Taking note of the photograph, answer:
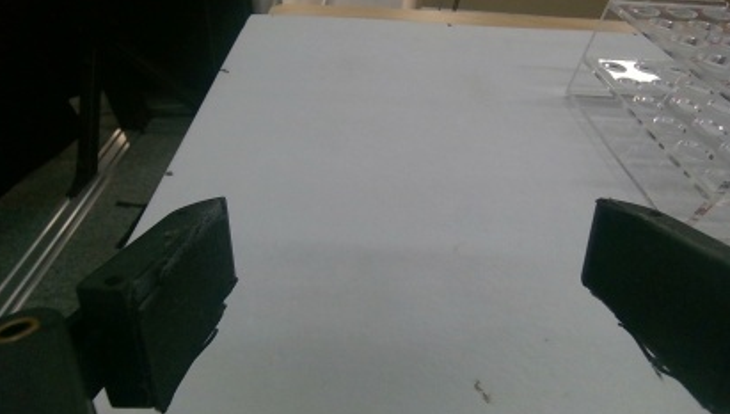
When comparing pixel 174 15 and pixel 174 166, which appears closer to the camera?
pixel 174 166

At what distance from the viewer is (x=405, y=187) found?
0.212 metres

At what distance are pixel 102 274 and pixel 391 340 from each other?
0.358 feet

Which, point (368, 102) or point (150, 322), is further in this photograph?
point (368, 102)

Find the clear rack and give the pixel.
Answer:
[674,102]

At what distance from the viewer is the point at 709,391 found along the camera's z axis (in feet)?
0.208

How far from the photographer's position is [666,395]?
141mm

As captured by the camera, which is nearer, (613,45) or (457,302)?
(457,302)

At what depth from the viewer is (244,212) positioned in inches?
7.47

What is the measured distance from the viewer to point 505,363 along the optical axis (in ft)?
0.477

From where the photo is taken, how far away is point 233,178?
0.207m

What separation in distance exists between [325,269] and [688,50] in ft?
0.717

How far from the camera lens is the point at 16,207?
41.29 inches

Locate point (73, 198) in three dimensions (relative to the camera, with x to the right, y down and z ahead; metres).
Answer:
(-0.835, -0.025, 1.095)

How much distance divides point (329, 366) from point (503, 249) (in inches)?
3.91

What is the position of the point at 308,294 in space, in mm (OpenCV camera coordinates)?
(-24, 36, 160)

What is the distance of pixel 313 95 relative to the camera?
27.6cm

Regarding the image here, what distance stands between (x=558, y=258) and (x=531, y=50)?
258 millimetres
